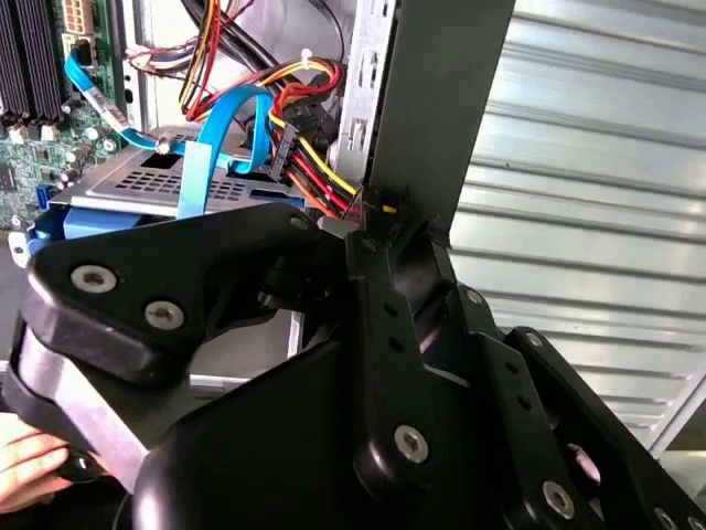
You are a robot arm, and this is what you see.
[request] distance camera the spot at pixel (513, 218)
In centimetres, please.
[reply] That's 36.8cm.
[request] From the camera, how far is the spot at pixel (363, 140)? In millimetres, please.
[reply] Its depth is about 160mm.
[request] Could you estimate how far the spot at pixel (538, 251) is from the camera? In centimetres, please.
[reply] The depth is 38.5cm.
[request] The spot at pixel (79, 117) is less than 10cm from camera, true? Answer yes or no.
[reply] No.
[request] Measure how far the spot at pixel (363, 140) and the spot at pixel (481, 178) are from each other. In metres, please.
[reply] It's about 0.215m.
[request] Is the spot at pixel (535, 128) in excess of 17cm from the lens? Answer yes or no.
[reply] Yes.
